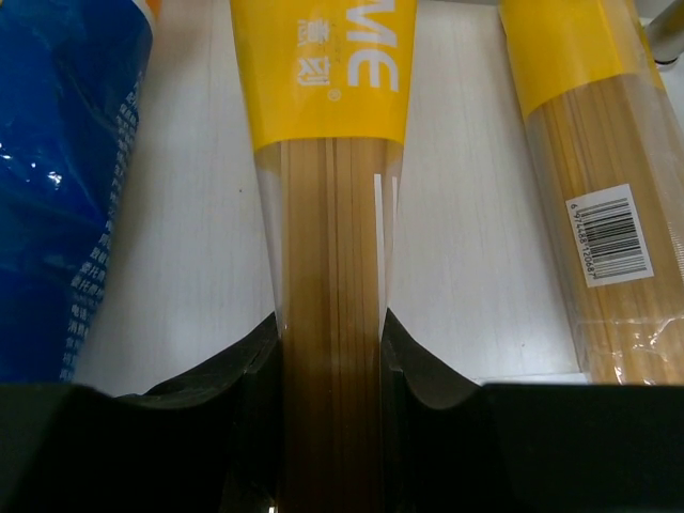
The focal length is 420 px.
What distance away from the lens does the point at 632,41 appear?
0.177m

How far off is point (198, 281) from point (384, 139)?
0.101 metres

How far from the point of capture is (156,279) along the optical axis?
170 millimetres

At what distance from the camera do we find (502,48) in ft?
0.726

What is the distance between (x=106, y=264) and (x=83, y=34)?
8.2cm

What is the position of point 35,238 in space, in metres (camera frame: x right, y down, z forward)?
(-0.099, -0.005, 0.130)

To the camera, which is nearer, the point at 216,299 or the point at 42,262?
the point at 42,262

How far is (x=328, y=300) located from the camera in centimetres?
11.0

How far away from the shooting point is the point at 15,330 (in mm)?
120

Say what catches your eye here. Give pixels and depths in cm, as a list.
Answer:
- long yellow spaghetti bag [329,257]: 11.2 cm

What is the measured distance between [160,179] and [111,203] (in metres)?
0.028

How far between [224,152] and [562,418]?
0.182m

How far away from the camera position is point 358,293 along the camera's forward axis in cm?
11.1

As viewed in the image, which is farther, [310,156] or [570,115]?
[570,115]

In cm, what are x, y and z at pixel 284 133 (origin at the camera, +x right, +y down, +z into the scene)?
(-1.8, -3.3, 11.6)

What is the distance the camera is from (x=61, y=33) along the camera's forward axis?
0.462 feet

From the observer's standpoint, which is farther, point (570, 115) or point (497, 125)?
point (497, 125)

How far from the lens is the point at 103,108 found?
0.512 feet
